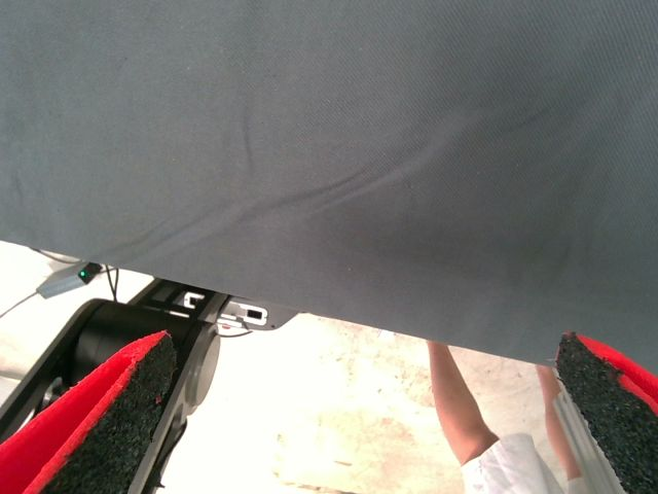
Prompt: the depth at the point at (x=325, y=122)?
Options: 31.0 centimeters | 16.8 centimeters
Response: 16.8 centimeters

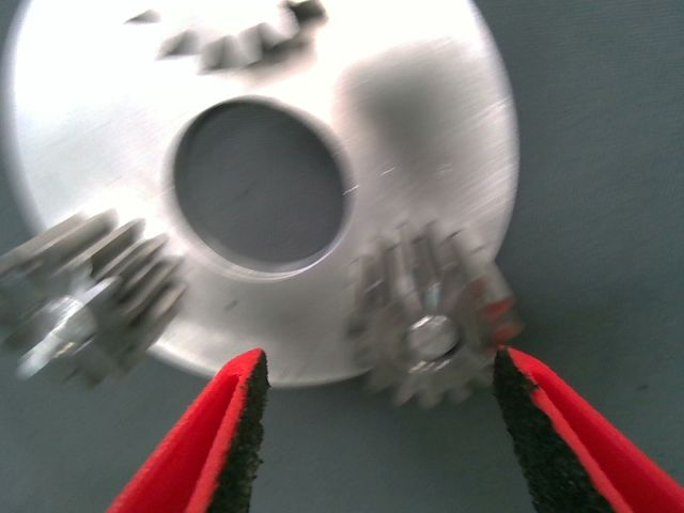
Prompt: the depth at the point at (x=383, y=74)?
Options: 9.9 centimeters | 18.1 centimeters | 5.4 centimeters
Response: 9.9 centimeters

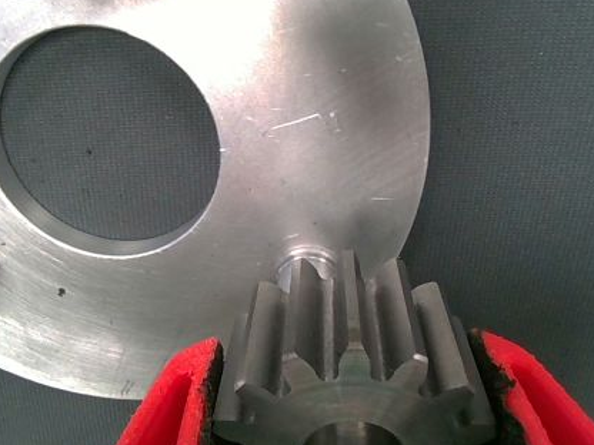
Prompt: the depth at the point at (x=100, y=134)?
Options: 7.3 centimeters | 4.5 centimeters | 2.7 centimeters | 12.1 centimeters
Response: 12.1 centimeters

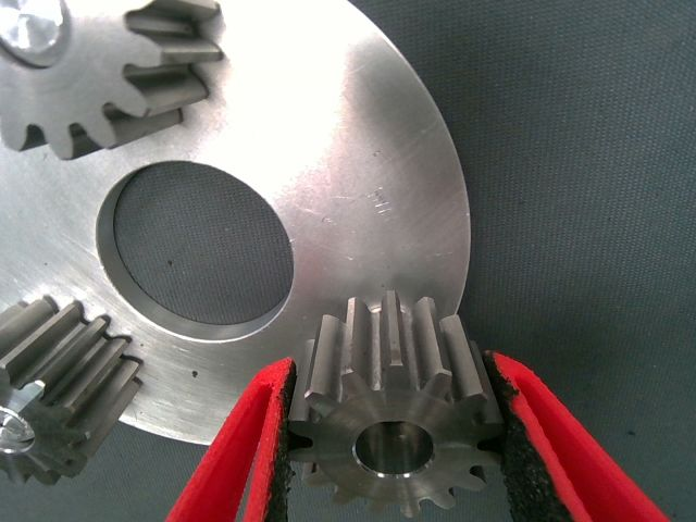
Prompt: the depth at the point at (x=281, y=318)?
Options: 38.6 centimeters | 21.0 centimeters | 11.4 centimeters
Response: 11.4 centimeters

